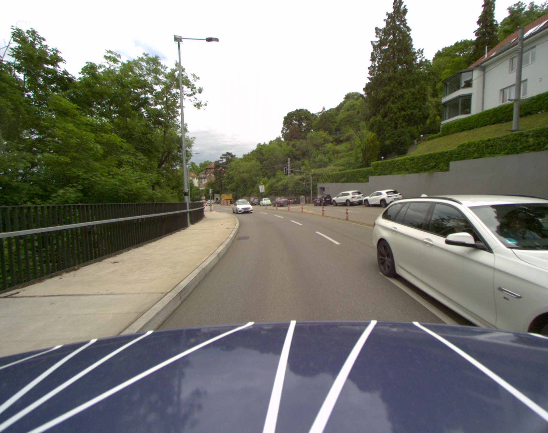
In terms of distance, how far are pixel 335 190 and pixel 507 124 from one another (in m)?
19.3

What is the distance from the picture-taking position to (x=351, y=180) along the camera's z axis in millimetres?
30822

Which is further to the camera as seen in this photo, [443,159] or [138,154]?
[443,159]

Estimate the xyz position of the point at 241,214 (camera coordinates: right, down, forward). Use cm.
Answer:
(-353, -29, 2721)

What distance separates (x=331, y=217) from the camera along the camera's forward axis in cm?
1604

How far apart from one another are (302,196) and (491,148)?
27648 millimetres

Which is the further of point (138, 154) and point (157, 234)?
point (138, 154)

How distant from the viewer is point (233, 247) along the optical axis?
8.75 metres

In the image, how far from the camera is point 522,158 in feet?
38.3

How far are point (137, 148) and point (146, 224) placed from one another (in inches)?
271

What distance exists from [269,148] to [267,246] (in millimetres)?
63943

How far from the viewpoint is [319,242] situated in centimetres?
846

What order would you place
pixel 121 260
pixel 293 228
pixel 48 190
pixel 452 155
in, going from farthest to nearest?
1. pixel 452 155
2. pixel 293 228
3. pixel 48 190
4. pixel 121 260

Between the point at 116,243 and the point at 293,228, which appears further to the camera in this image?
the point at 293,228

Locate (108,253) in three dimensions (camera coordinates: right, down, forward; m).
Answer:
(-4.11, 0.92, 6.47)

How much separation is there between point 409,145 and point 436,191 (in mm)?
15924

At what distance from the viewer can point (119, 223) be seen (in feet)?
22.6

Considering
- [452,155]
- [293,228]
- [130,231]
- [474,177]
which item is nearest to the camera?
[130,231]

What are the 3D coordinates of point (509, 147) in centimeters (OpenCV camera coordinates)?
(1436, -420, 1307)

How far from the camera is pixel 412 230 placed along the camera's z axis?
3.51m

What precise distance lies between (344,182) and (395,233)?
29.2 m

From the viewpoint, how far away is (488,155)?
13948 millimetres

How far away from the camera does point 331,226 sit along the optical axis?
12.4m
